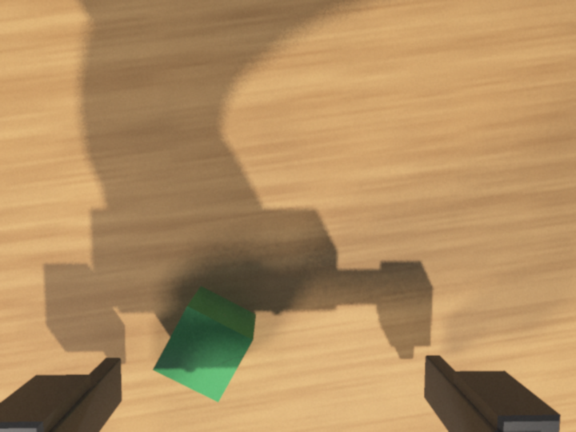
point <453, 161> offset left or right of the jaws: 2.7 inches right.
measured fingertip distance to the cube located at <207, 344>: 1.1 inches.
TCP correction for point <190, 69>: 1.2 inches left; 4.3 inches up.
required vertical TCP shift to point <368, 386>, wrist frame: 0.5 inches down.
